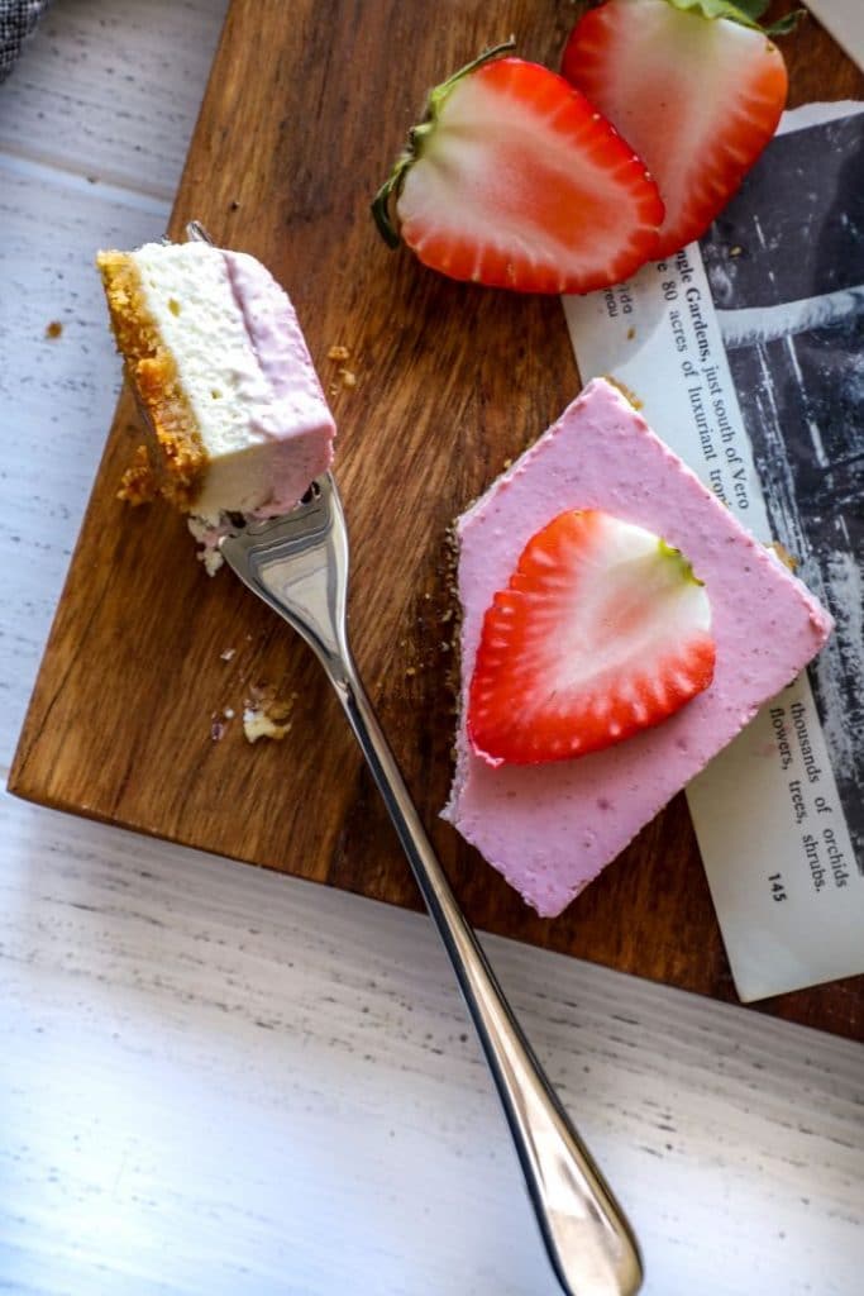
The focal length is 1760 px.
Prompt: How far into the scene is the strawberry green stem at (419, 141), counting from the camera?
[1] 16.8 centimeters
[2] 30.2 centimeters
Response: [2] 30.2 centimeters

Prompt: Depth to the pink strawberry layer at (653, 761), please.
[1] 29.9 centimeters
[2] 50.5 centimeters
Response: [1] 29.9 centimeters

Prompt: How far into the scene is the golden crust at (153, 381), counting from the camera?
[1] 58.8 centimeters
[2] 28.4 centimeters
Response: [2] 28.4 centimeters

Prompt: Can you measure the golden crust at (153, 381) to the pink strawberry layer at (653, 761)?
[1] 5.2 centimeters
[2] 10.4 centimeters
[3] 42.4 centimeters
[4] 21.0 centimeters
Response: [2] 10.4 centimeters

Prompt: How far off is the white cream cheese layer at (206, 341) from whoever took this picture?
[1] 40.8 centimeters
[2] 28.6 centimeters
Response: [2] 28.6 centimeters

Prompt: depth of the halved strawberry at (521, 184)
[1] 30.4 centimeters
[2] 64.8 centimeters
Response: [1] 30.4 centimeters

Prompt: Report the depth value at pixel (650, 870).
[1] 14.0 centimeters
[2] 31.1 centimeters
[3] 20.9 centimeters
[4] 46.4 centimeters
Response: [2] 31.1 centimeters

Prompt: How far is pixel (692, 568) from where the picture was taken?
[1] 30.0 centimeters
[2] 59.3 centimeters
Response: [1] 30.0 centimeters

